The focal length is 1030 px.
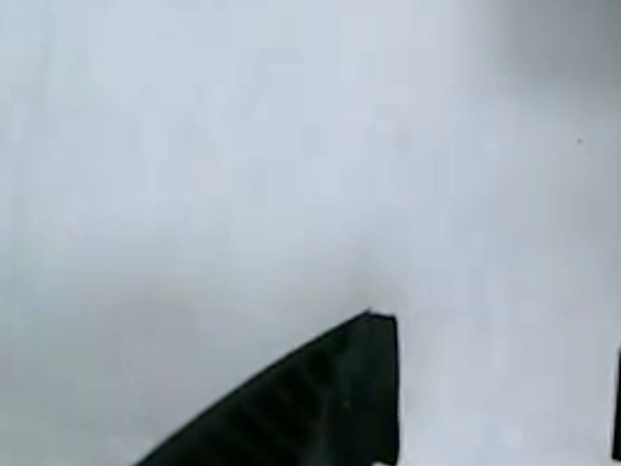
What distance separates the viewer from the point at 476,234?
18.5 cm

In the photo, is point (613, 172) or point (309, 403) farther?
point (613, 172)

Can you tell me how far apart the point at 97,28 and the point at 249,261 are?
0.059 meters

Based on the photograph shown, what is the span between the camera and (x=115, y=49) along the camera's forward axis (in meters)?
0.210

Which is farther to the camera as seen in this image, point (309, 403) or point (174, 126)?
point (174, 126)

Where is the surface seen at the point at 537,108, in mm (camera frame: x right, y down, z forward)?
(43, -24, 192)

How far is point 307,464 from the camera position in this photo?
0.350 feet

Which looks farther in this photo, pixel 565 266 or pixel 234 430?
pixel 565 266

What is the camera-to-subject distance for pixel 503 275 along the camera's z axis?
182 millimetres

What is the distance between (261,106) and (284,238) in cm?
2.8

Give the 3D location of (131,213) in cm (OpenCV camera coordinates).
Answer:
(-3.3, -0.4, 19.7)

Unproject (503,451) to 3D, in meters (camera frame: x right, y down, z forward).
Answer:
(0.032, 0.037, 0.173)

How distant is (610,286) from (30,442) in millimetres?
104

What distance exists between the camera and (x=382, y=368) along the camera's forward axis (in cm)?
13.6

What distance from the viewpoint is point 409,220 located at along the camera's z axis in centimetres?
18.8

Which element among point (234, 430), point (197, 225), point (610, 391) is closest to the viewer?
point (234, 430)

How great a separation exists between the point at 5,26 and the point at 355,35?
0.070m

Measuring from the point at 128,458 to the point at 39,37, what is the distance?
86 millimetres

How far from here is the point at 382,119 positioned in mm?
196

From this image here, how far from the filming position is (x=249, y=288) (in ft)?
0.620

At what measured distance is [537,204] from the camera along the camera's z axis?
0.185 meters

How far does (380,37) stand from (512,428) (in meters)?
0.080

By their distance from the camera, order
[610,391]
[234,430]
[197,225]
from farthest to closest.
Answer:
[197,225] > [610,391] > [234,430]
